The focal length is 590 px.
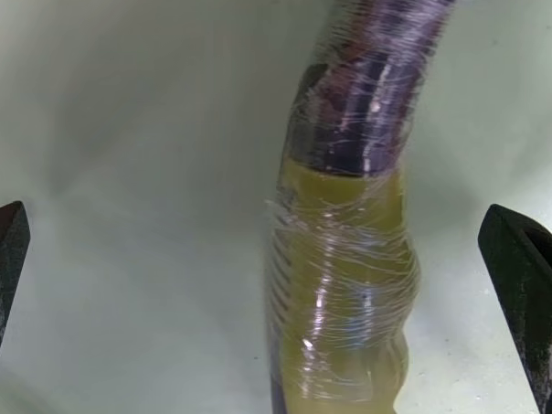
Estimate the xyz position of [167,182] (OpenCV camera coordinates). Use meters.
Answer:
(-0.024, -0.005, 0.128)

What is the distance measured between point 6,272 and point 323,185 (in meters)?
0.057

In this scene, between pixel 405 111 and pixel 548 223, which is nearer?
pixel 405 111

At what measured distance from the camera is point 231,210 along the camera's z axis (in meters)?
0.132

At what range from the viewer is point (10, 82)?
0.116 meters

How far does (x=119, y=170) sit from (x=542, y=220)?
0.316ft

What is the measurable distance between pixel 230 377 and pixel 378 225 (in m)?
0.064

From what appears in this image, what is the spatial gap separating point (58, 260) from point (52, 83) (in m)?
0.040

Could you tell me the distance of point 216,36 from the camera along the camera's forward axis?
119 mm

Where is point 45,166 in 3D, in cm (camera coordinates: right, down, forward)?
(-4.9, -0.9, 12.3)

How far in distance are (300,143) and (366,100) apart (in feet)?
0.044

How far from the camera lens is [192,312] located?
140 mm

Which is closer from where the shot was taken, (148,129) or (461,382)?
(148,129)

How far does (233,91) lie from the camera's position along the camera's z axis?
0.124 m

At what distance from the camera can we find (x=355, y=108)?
0.321 ft

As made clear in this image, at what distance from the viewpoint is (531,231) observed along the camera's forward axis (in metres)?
0.110

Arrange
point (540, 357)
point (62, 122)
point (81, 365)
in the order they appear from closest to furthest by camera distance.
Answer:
point (540, 357) < point (62, 122) < point (81, 365)

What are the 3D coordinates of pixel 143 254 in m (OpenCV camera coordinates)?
(-0.030, 0.011, 0.133)

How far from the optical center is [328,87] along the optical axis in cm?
9.9

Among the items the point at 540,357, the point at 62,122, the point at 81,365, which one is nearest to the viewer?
the point at 540,357

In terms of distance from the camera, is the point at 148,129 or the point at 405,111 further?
the point at 148,129

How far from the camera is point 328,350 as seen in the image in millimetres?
116

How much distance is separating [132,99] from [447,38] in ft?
0.211
